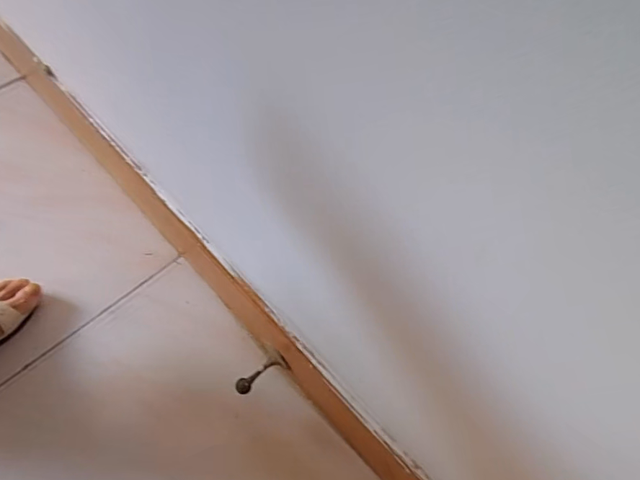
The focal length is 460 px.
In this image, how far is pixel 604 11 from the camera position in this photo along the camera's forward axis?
30.9cm

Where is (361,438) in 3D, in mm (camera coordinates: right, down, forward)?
(52, 251, 577)

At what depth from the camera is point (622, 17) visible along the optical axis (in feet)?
1.028

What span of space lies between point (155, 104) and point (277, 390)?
38.8 centimetres

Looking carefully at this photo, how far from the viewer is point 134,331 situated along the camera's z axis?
25.25 inches

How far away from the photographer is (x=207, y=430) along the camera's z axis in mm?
592

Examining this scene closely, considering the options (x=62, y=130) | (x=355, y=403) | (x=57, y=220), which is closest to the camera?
(x=355, y=403)

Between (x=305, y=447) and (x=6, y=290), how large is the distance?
457mm

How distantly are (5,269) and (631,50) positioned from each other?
789 millimetres

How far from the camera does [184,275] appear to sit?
26.76 inches

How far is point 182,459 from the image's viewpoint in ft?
1.893

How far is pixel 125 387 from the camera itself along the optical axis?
607mm

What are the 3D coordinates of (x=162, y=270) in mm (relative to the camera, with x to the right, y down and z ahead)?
(-235, 46, 681)

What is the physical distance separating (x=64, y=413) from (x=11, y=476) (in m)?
0.086

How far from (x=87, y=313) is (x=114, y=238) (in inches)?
4.84

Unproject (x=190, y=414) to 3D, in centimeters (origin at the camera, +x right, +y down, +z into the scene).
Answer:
(-17.0, 22.8, 59.9)

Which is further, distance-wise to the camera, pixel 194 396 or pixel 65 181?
pixel 65 181

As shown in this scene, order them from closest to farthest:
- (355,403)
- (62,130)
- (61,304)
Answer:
(355,403) → (61,304) → (62,130)

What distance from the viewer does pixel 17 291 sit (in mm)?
629

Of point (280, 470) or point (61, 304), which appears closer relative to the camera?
point (280, 470)

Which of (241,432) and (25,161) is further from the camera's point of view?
(25,161)

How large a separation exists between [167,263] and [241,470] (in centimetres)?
30.8

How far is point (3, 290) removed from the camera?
62.1 cm
